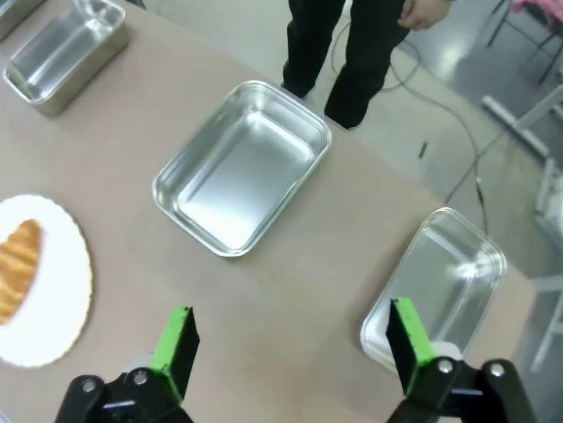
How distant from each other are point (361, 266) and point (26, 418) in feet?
1.604

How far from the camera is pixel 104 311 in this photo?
14.54 inches

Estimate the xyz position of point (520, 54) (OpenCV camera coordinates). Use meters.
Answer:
(1.514, -0.991, 1.704)

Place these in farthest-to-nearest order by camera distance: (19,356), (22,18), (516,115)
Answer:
(516,115) → (22,18) → (19,356)

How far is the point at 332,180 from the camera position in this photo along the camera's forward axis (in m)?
0.431

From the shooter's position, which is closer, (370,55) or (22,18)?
(22,18)

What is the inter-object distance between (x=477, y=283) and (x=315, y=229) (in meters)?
0.222

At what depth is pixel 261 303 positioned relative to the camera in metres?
0.389

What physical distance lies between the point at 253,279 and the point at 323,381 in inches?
5.67

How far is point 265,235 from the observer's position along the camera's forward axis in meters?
0.408

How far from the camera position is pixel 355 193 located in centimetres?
42.9

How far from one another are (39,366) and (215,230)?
0.968 ft

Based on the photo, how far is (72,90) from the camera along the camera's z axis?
0.411 metres

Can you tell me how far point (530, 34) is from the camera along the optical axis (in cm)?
177.2

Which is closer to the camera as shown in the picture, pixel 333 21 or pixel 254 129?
pixel 254 129

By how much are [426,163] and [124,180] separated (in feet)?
4.373

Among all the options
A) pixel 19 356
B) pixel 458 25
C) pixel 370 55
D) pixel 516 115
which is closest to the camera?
pixel 19 356

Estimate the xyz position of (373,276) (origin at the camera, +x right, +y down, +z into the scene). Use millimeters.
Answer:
(109, 77, 404)

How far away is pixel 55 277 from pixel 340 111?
1.109 m

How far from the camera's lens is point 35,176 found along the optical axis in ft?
1.313

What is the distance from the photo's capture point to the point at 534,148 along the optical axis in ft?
4.955

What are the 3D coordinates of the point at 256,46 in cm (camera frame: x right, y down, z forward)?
(-11.7, -78.3, 154.7)

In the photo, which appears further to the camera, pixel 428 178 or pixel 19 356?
pixel 428 178
